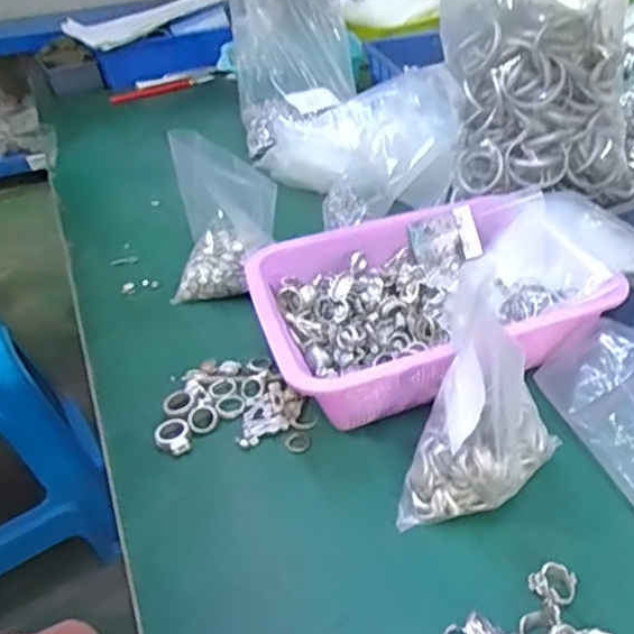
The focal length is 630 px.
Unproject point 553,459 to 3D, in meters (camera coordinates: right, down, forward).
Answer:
(0.184, 0.110, 0.460)

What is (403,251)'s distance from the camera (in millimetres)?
636

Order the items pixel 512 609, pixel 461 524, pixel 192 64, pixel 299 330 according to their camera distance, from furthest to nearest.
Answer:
1. pixel 192 64
2. pixel 299 330
3. pixel 461 524
4. pixel 512 609

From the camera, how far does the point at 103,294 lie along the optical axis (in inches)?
29.67

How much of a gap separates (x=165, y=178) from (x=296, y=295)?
1.426 feet

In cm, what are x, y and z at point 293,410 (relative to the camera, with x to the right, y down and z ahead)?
(-1.5, 7.8, 54.6)

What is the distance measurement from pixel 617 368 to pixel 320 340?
10.14 inches

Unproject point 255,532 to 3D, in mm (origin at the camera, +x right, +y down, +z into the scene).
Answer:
(-39, 151, 462)

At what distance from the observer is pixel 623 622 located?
0.36 meters

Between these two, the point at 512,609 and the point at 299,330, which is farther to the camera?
the point at 299,330

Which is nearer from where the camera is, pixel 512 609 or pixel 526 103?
pixel 512 609

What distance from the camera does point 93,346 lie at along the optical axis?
0.71m

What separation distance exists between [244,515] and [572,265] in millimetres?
350

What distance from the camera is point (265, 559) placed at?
1.462ft

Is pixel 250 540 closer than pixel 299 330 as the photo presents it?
Yes

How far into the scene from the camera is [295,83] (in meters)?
1.07

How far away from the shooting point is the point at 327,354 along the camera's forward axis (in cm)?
56.4

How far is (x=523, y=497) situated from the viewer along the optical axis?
0.44 meters

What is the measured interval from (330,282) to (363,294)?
38 mm

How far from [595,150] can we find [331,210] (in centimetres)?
33.7

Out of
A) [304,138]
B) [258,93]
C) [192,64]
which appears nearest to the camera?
[304,138]

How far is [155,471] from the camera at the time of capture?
524mm

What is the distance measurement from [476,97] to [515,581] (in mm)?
511
